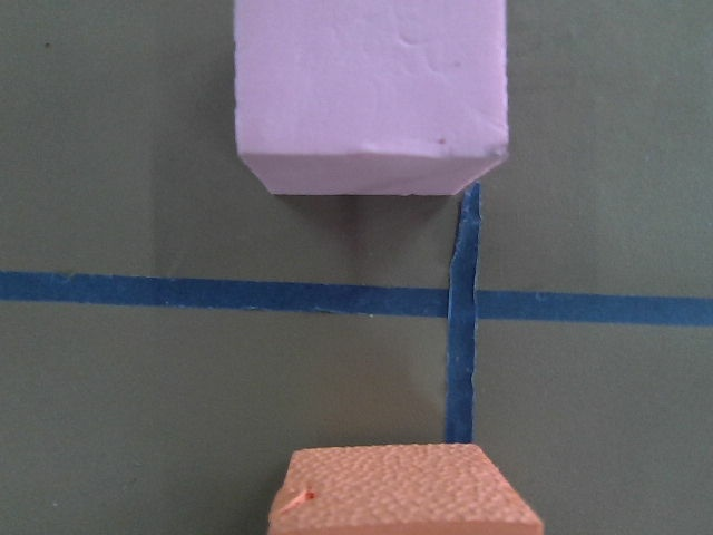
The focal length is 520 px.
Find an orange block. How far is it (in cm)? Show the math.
Pixel: (406, 490)
Edges: (280, 489), (514, 489)
Apparent span = 514 − 280 = 234 px
True span ≈ 5.9 cm
Depth = focal length × true span / apparent span = 520 × 5.9 / 234 = 13.1 cm
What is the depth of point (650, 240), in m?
0.181
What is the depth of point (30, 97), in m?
0.173
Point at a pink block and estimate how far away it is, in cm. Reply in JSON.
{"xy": [374, 90], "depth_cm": 11.8}
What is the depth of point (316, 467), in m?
0.148
